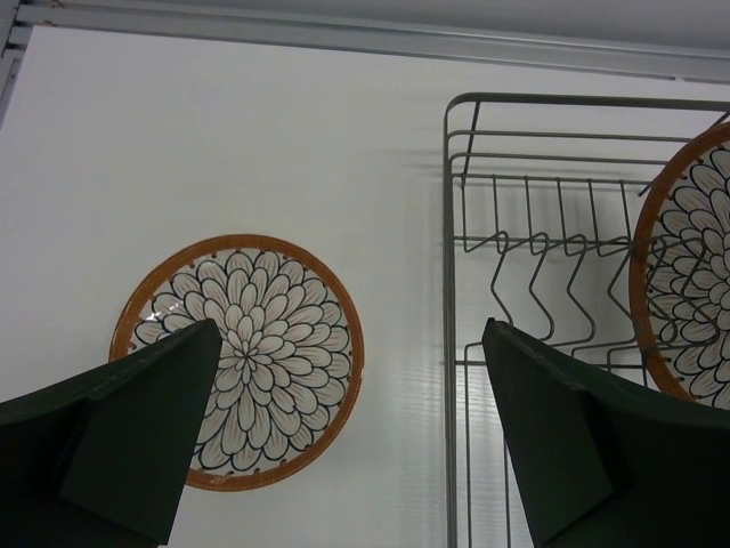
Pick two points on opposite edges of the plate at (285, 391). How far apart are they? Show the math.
Real size ≈ 20.5 cm
Edge pixels: (183, 250), (312, 460)
Apparent size = √((312 - 183)² + (460 - 250)²) = 246 px
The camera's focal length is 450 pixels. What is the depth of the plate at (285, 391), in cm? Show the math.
Distance from the camera = focal length × real size / apparent size = 450 × 20.5 / 246 = 37.5 cm
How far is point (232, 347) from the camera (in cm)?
38.6
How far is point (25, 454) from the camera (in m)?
0.065
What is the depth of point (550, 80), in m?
0.472
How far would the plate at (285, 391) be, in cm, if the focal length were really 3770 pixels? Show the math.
Distance from the camera = focal length × real size / apparent size = 3770 × 20.5 / 246 = 314.2 cm
